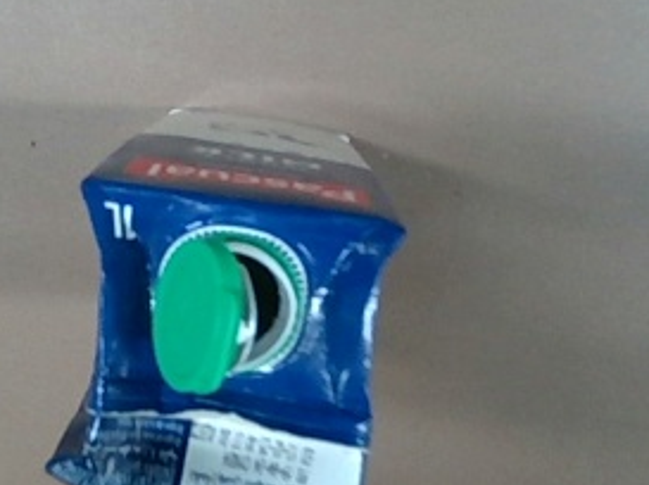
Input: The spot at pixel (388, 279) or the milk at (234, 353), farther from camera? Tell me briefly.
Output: That's the spot at pixel (388, 279).
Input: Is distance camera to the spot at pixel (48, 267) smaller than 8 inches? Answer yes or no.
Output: no
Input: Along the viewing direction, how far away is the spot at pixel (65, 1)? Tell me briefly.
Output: The spot at pixel (65, 1) sits about 14.4 inches away.
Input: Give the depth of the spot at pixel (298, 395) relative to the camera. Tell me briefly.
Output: I'd say 7.7 inches.
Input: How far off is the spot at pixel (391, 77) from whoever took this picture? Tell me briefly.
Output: Around 15.0 inches.
